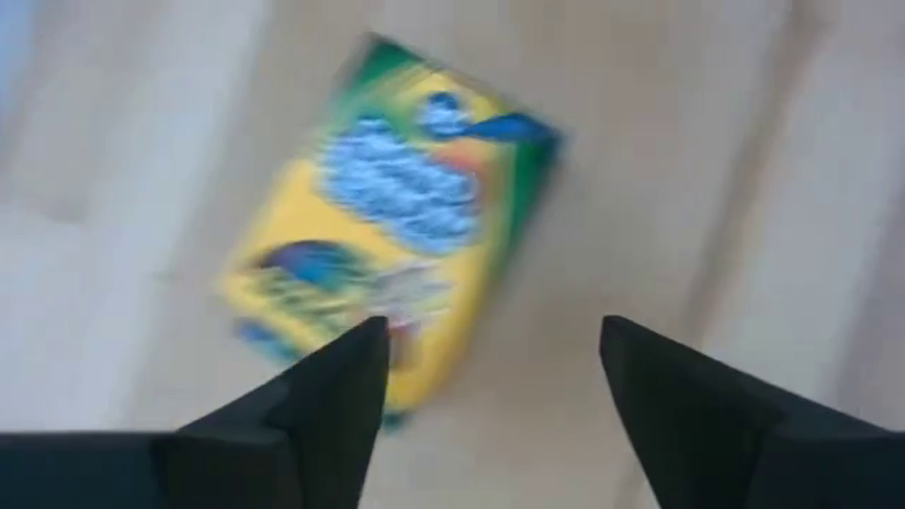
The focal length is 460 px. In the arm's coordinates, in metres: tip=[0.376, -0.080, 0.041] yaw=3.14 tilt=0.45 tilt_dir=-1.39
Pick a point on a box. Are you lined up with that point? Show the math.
Box: at (398, 212)
Where the gripper would land: (498, 327)
Gap right in the picture: about -0.029 m
Gap up in the picture: about 0.035 m
Picture right, in the arm's axes = (cos(yaw), sin(yaw)) = (cos(3.14), sin(3.14)) = (-1.000, 0.002)
Picture up, in the arm's axes = (-sin(yaw), cos(yaw)) = (-0.002, -1.000)
Move = gap right * picture right + gap up * picture up = -0.029 * (-1.000, 0.002) + 0.035 * (-0.002, -1.000) = (0.029, -0.035) m
New position = tip + move = (0.376, -0.080) + (0.029, -0.035) = (0.405, -0.115) m
Length of the move = sqrt(0.029^2 + (-0.035)^2) = 0.045 m
Lined up (within 0.02 m)? 0.045 >= 0.02, so no
